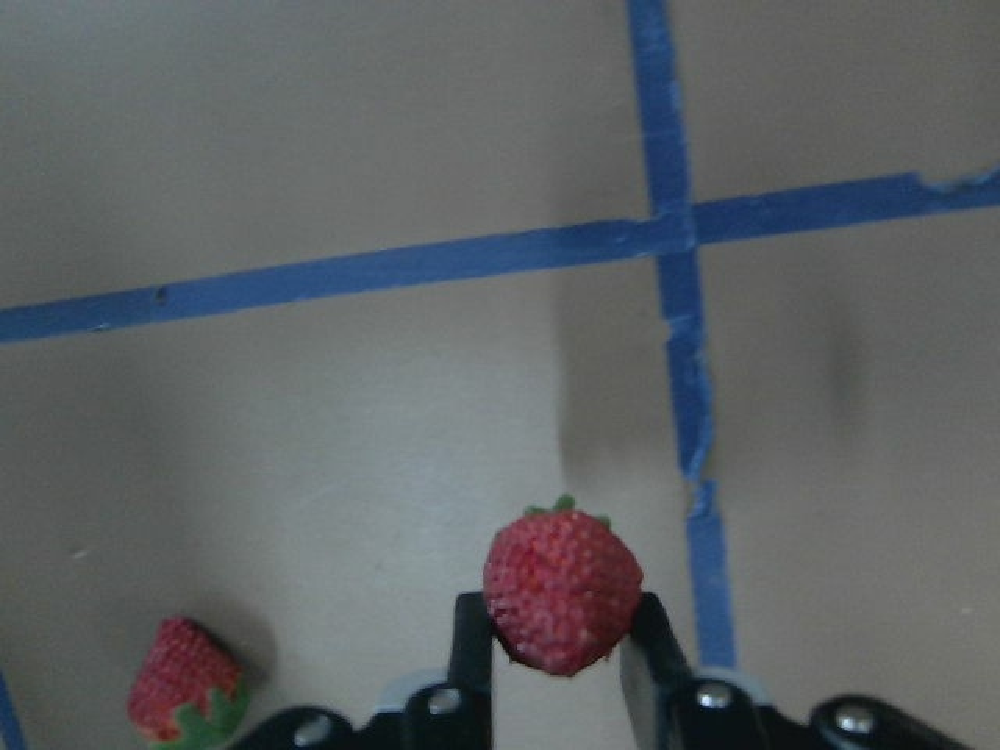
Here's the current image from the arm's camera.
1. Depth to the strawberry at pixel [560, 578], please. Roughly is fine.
6 inches.
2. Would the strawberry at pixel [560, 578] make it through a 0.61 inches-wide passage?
No.
